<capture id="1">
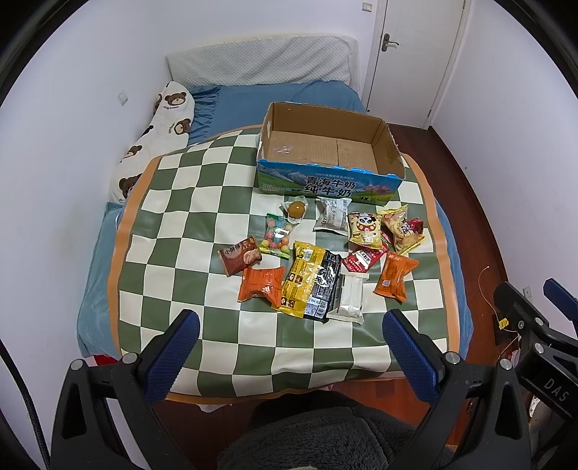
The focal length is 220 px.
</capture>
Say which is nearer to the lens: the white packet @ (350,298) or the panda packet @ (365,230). The white packet
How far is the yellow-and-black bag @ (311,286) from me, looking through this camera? About 40.1 centimeters
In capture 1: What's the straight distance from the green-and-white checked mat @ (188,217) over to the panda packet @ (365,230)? About 40.2 centimeters
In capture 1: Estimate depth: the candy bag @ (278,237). About 46.2 centimeters
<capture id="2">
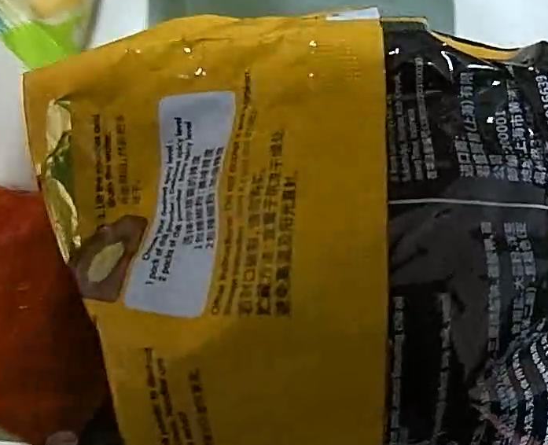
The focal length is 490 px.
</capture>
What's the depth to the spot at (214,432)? About 7.2 centimeters
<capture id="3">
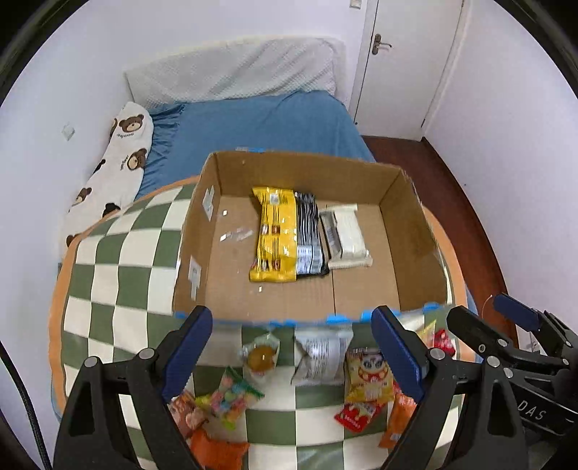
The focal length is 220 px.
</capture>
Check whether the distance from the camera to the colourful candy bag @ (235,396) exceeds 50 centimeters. No
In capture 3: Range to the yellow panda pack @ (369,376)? About 28.0 centimeters
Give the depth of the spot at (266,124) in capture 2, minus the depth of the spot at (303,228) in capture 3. -27.7 centimeters
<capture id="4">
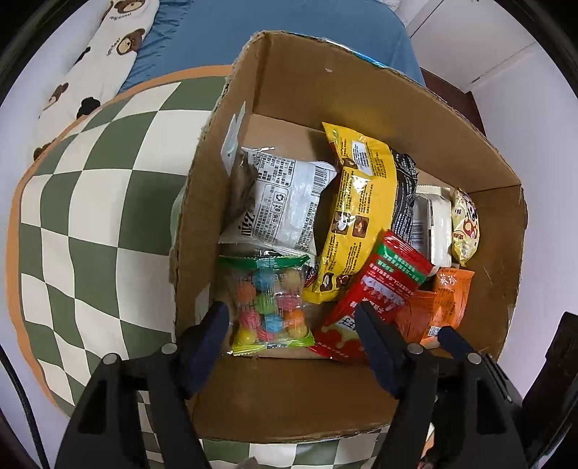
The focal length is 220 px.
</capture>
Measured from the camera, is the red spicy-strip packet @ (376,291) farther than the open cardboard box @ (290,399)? Yes
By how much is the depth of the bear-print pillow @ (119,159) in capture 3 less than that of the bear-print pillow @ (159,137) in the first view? 20.0 centimeters
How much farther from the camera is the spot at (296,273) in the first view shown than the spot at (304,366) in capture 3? 11.8 centimeters
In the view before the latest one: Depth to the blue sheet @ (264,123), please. About 112.4 centimeters
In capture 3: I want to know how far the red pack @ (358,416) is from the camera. About 26.9 centimeters
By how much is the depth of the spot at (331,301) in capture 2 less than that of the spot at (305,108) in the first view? 43.1 centimeters
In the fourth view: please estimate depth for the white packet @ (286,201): About 15.7 centimeters
